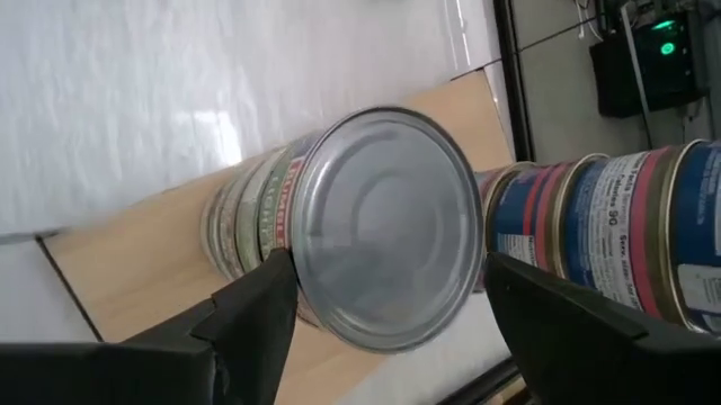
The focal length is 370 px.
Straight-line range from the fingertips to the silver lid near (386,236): 1.5 centimetres.
